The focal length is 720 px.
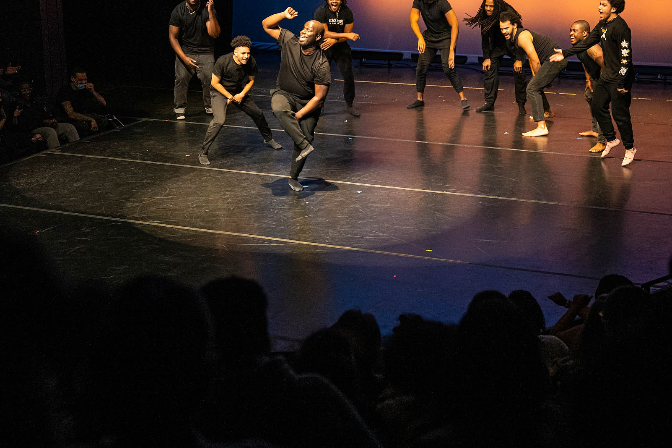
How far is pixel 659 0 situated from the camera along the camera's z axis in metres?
14.1

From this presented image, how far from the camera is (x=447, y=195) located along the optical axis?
20.5 feet

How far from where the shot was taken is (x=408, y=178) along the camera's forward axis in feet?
22.3

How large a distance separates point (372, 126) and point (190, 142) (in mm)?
2347

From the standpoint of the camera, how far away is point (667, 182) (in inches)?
265

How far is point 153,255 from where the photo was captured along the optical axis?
478 centimetres

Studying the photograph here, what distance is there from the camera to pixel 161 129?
8.68 meters

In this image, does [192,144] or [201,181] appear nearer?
[201,181]

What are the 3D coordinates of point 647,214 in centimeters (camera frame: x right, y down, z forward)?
(247, -7, 580)

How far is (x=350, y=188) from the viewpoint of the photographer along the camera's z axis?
21.1ft

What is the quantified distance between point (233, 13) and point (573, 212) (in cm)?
1269

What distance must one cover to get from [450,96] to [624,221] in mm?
6064

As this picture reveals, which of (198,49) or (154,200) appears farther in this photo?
(198,49)

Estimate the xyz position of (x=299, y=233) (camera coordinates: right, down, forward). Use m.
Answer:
(-0.26, 0.07, 5.27)

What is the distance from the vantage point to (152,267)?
457cm

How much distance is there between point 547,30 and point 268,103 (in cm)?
730

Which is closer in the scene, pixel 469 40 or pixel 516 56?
pixel 516 56

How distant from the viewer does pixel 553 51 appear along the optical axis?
8.89 m

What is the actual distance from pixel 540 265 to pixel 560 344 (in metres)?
2.04

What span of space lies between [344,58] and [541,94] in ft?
8.45

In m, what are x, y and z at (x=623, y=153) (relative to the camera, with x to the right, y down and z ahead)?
(3.09, -0.76, 7.86)

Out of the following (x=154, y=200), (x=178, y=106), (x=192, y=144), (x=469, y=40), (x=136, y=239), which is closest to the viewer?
(x=136, y=239)

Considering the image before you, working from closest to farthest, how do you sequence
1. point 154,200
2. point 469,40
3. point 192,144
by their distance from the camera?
point 154,200 → point 192,144 → point 469,40
